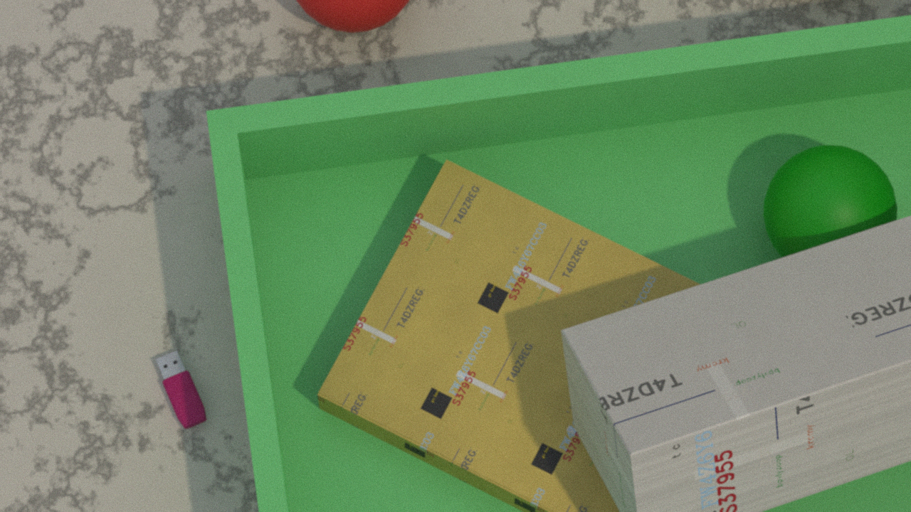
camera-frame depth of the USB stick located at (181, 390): 5.2 ft.
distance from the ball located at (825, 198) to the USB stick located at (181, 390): 1.1 ft.
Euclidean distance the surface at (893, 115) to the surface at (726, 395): 0.8 ft.
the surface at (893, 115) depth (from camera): 5.4 ft.
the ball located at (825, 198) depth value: 5.1 ft.
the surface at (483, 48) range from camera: 5.5 ft.
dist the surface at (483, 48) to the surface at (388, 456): 0.7 ft.
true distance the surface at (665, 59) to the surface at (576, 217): 0.3 ft.
